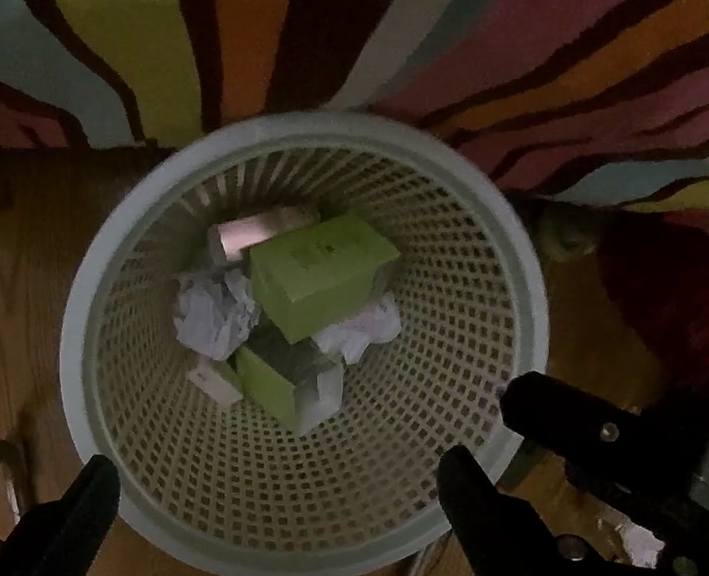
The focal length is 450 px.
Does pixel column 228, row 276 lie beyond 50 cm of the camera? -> no
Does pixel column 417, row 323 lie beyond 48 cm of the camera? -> no
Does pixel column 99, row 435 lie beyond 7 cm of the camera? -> yes
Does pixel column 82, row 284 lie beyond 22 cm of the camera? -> no
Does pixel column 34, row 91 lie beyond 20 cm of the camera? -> no
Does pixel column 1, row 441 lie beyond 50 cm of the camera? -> no
